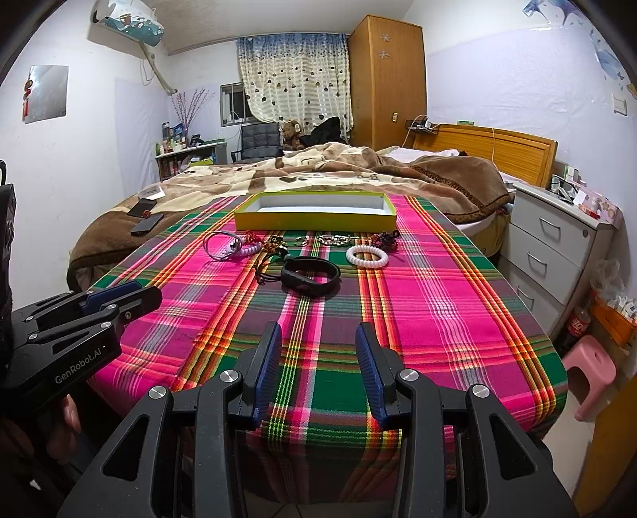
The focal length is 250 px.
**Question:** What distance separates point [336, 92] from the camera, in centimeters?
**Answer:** 231.8

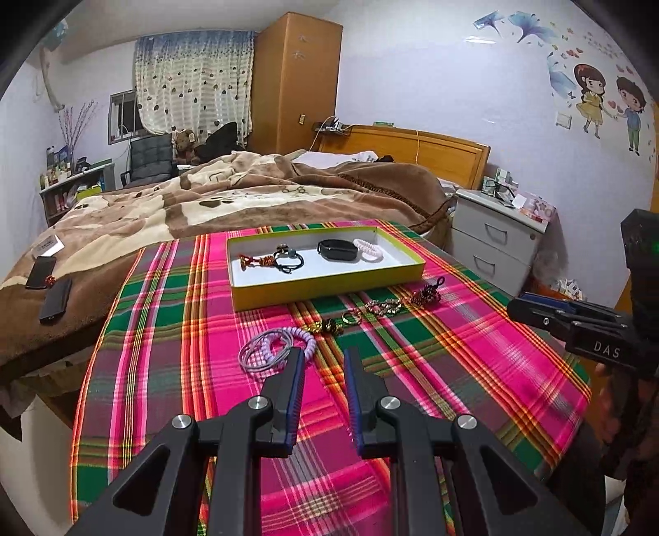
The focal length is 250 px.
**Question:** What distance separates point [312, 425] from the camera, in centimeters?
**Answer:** 17.8

